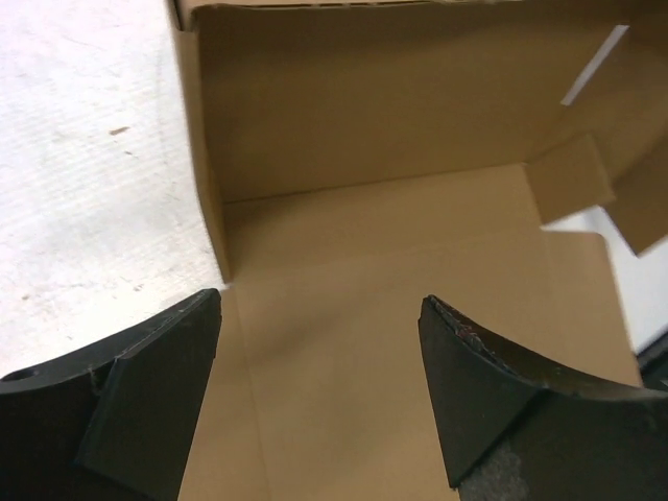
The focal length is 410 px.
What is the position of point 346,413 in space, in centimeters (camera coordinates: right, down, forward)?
(1.0, 10.9, 28.2)

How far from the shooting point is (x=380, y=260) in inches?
11.95

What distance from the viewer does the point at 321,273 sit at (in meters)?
0.29

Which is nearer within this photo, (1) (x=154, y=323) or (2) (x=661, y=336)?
(1) (x=154, y=323)

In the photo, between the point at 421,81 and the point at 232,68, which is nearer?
the point at 232,68

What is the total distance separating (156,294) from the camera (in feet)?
0.89

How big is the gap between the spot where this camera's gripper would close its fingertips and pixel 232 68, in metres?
0.10

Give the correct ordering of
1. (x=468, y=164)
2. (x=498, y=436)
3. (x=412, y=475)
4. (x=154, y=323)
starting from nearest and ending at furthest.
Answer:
1. (x=498, y=436)
2. (x=154, y=323)
3. (x=412, y=475)
4. (x=468, y=164)

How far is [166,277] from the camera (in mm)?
273

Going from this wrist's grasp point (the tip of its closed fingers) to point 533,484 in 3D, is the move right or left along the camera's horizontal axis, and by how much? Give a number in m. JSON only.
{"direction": "right", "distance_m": 0.038}

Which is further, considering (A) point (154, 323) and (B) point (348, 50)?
(B) point (348, 50)

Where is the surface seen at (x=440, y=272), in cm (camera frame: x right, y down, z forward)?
(8.3, 1.3, 31.2)

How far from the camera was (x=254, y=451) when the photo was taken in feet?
0.87

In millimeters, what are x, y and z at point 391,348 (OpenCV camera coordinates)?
(43, 67, 296)

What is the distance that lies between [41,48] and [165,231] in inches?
5.90

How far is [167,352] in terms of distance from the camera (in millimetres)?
104

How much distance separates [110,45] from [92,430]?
30.0 centimetres

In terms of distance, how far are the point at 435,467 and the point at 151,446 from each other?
24.9cm

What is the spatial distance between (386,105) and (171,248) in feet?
0.55

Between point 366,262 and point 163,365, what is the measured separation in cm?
21.2

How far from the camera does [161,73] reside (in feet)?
0.95

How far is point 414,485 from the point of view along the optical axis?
284mm

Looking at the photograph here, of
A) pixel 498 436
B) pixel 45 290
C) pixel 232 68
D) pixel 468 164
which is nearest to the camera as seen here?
pixel 498 436

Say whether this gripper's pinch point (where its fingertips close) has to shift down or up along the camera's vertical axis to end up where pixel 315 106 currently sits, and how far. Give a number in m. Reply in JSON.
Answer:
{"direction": "up", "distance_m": 0.092}

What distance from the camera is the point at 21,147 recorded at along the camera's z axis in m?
0.27

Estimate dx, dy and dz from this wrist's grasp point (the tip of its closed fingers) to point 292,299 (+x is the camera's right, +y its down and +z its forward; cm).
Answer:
(-2.2, 1.3, 13.6)

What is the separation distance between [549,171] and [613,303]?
127 millimetres
